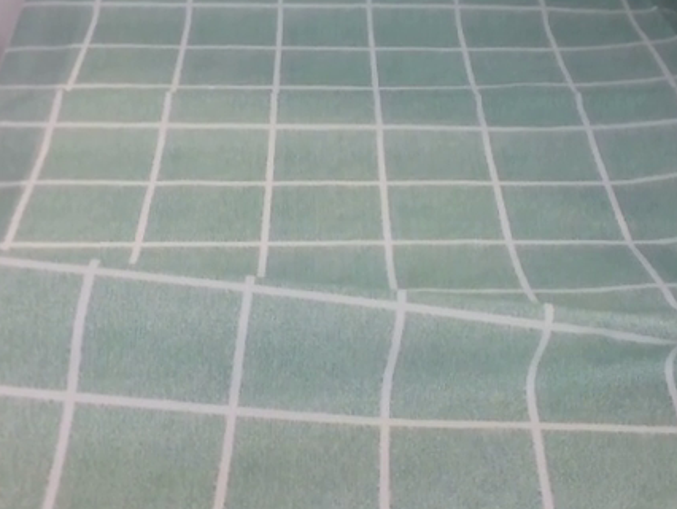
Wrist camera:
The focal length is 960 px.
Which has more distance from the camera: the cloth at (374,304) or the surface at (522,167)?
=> The surface at (522,167) is farther.
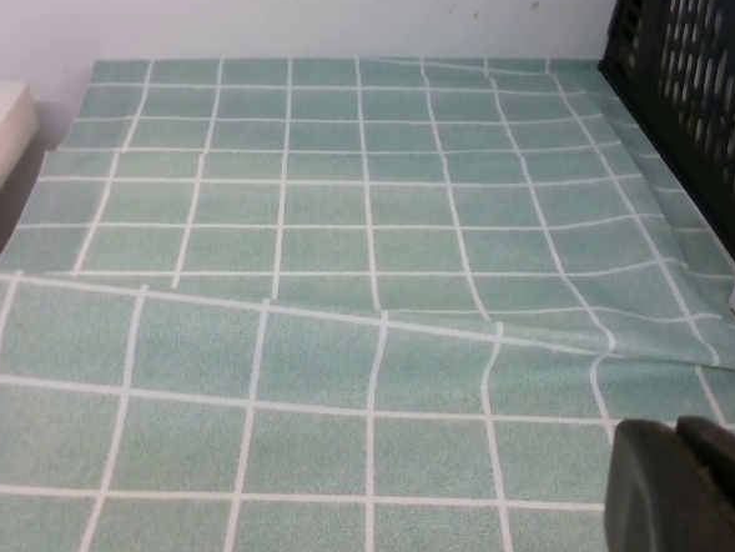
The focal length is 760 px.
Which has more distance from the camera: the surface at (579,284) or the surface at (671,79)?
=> The surface at (671,79) is farther.
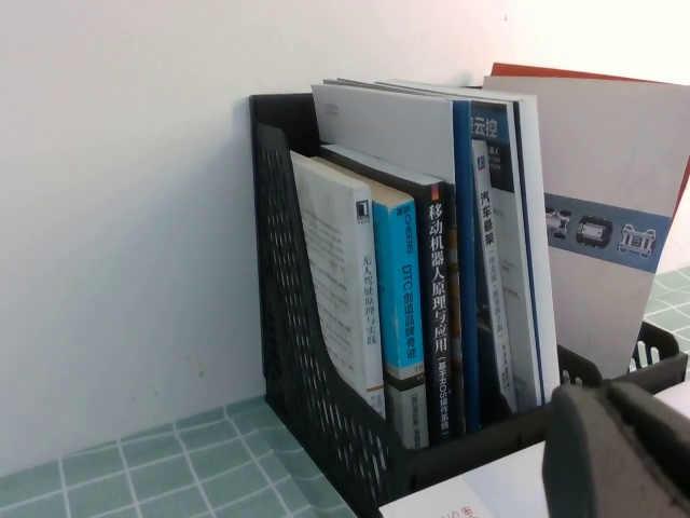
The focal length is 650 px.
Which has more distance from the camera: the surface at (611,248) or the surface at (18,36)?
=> The surface at (611,248) is farther.
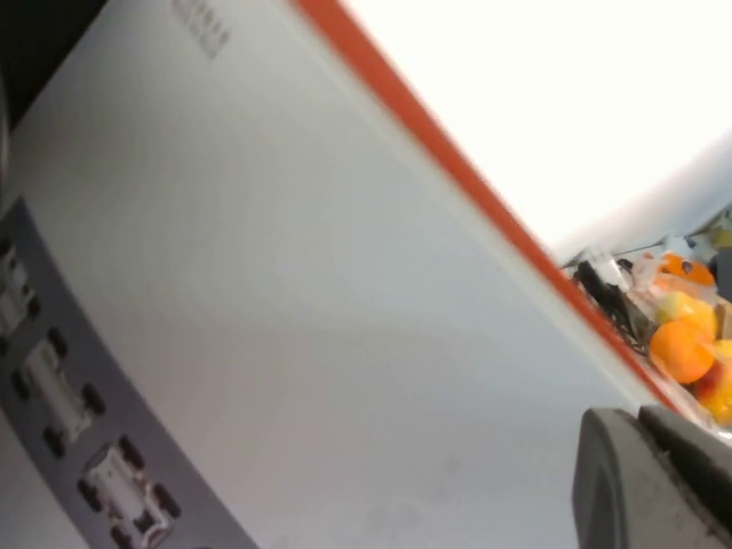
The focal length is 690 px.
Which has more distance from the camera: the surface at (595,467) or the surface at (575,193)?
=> The surface at (575,193) is farther.
